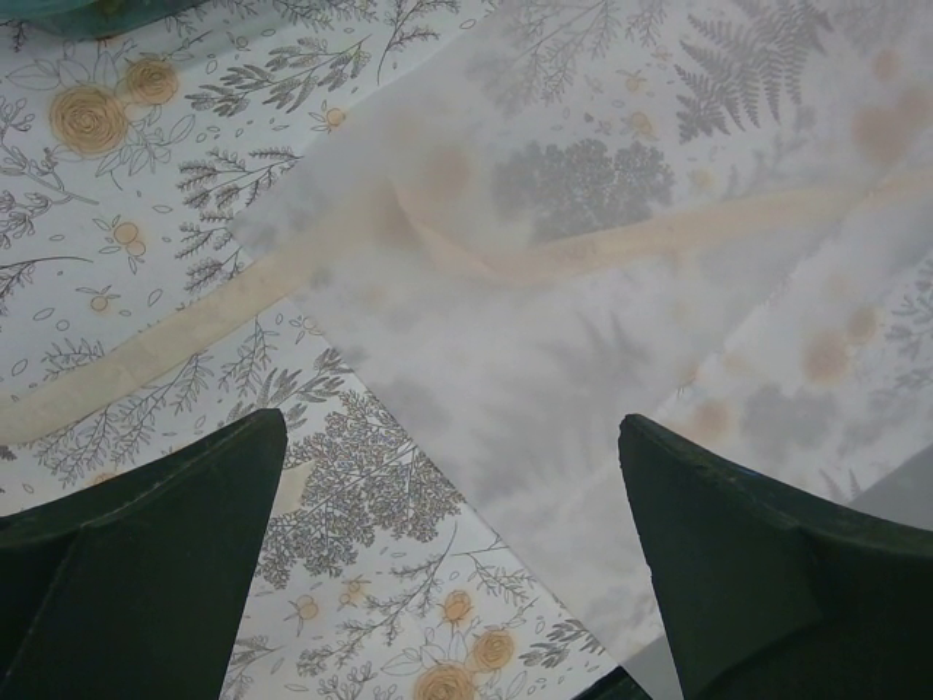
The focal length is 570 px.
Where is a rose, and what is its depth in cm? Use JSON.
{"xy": [85, 115], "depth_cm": 31.7}
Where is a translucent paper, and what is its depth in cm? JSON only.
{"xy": [652, 207], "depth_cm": 38.9}
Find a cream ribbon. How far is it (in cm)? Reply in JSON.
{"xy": [347, 229], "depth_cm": 34.7}
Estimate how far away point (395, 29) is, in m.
0.352
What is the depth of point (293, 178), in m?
0.341
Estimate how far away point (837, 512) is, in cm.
8.3
